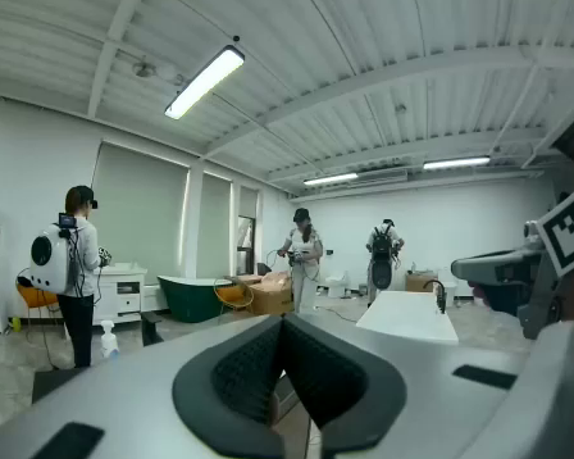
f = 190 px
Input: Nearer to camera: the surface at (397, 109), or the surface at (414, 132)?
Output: The surface at (397, 109) is closest.
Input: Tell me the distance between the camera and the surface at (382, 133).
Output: Around 266 centimeters.
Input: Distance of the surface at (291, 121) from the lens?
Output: It's roughly 250 centimeters from the lens.
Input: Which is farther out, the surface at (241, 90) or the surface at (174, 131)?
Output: The surface at (174, 131) is the farther one.
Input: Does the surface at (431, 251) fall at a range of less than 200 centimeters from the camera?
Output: No
